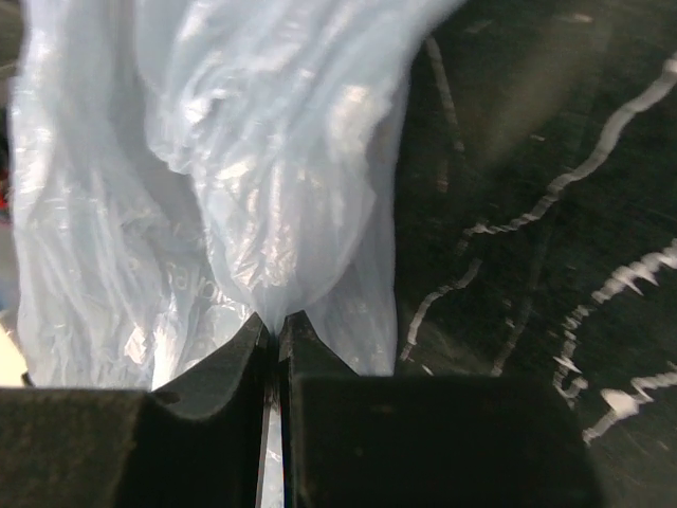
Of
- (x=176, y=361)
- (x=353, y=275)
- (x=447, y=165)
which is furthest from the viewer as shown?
(x=176, y=361)

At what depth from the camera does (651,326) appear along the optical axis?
114mm

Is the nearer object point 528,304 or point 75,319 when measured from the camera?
point 528,304

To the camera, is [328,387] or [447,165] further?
[447,165]

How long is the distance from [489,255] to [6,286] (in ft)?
2.342

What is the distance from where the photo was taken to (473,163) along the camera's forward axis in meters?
0.125

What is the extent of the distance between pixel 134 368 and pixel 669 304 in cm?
17.8

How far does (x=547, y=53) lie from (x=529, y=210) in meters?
0.037

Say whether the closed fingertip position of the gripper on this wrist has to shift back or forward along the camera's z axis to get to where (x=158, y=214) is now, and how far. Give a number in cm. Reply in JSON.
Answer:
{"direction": "forward", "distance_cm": 2.8}

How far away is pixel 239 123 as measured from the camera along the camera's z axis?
141 millimetres

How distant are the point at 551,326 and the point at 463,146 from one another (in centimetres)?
5.5

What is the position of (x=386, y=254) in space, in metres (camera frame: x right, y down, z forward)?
(0.016, 0.000, 0.155)

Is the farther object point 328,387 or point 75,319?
point 75,319

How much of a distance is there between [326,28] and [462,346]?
10.6cm

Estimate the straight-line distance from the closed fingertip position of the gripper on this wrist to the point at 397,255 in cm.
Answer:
4.4

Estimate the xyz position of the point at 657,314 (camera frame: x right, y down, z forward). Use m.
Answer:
(0.074, 0.014, 0.112)

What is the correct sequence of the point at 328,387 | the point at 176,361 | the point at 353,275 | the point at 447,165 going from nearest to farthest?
the point at 328,387 < the point at 447,165 < the point at 353,275 < the point at 176,361

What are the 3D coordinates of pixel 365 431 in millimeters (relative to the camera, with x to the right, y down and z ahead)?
(2, 12, 32)

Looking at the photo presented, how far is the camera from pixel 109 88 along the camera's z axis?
0.158 m

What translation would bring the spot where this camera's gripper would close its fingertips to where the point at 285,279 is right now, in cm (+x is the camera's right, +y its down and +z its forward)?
(0.5, -1.2, -1.7)

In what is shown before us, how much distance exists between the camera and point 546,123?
111mm

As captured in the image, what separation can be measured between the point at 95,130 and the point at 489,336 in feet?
0.508

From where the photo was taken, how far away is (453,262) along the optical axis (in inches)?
5.57

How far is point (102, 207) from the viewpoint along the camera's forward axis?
17.1 centimetres

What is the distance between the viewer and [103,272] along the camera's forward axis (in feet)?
0.579

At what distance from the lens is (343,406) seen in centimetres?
3.4

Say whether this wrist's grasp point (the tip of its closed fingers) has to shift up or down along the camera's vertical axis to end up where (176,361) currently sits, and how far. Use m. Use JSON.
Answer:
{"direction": "down", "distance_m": 0.023}
